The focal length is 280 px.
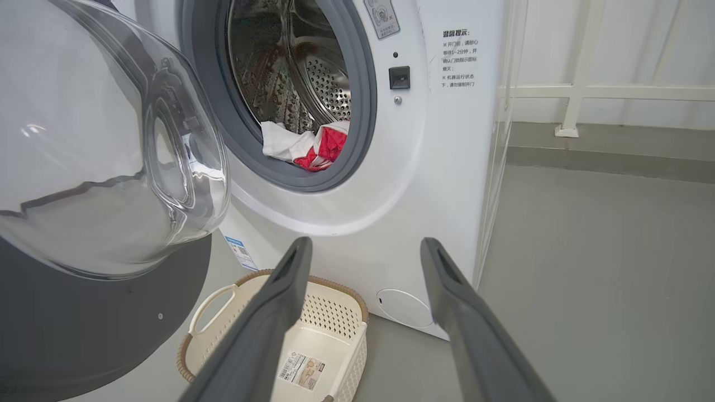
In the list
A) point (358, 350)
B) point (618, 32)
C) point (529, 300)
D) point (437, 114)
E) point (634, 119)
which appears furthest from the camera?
point (634, 119)

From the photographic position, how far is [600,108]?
952 mm

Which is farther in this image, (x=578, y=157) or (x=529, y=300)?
(x=578, y=157)

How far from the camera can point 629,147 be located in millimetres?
826

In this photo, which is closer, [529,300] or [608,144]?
[529,300]

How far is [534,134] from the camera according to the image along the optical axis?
0.989 m

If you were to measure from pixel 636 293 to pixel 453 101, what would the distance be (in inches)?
23.70

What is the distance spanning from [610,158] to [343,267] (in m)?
0.912

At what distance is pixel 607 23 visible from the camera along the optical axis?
75.4cm

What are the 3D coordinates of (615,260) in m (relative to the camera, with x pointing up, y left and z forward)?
(-0.132, -0.580, 0.593)

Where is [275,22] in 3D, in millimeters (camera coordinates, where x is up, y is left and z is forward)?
(396, 179, 593)

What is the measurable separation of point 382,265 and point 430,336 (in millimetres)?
198

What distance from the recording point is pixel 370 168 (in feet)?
1.236

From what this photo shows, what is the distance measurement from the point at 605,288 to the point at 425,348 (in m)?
0.395

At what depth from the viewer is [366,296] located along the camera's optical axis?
53.2 centimetres

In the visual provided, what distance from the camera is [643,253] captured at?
593 millimetres

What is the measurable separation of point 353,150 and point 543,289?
514 mm

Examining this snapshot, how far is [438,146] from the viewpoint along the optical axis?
0.962 ft

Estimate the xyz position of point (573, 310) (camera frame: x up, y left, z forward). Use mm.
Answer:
(-212, -423, 519)

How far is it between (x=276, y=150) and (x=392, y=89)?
278mm

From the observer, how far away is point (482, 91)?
0.245 m

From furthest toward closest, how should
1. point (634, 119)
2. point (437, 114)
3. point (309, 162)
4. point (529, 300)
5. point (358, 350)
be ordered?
point (634, 119) > point (529, 300) > point (309, 162) > point (358, 350) > point (437, 114)

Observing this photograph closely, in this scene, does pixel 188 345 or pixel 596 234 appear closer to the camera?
pixel 188 345
